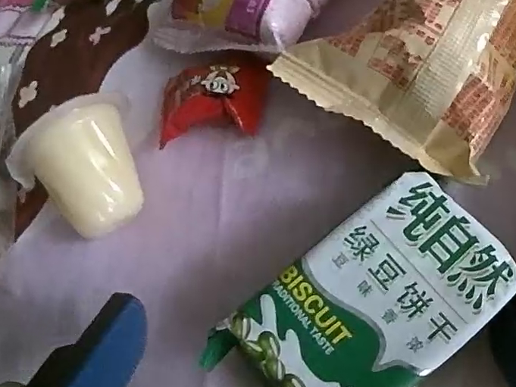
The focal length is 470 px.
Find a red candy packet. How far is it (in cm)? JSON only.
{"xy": [228, 89], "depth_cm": 14.6}
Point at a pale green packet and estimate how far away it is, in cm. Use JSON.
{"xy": [358, 319], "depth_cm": 10.2}
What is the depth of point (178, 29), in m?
0.161
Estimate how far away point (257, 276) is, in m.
0.134
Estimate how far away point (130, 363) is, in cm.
10.2
